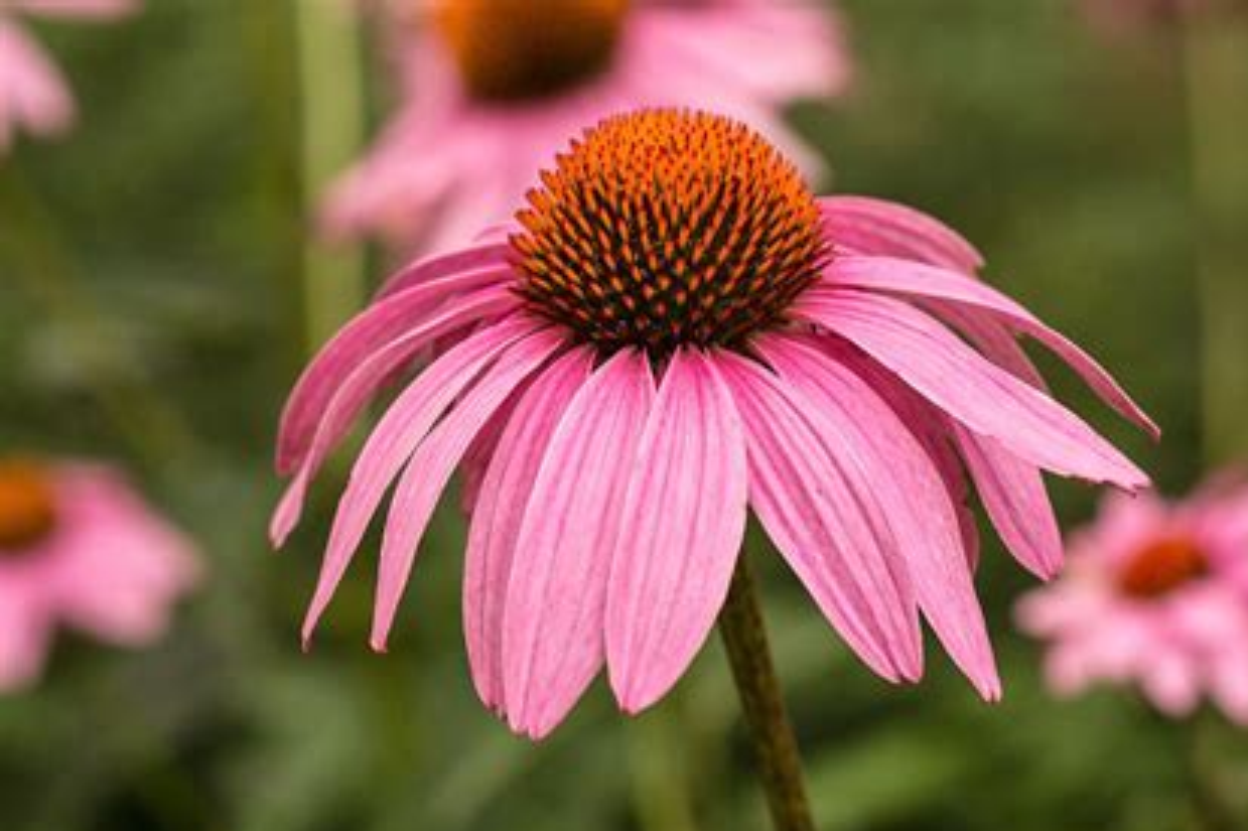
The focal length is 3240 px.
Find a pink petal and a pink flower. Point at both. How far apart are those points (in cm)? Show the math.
Pink petal: at (572, 548), depth ≈ 30.9 cm
Pink flower: at (696, 418), depth ≈ 32.3 cm
Offset across the image ≈ 1.7 cm
Depth offset = 32.3 − 30.9 = 1.4 cm
Distance = √(offset across the image² + depth offset²) = √(1.7² + 1.4²) = 2.2 cm
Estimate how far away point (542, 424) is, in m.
0.33
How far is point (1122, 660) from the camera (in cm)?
49.4
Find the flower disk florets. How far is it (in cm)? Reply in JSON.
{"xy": [669, 234], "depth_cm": 35.6}
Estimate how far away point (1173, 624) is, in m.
0.51
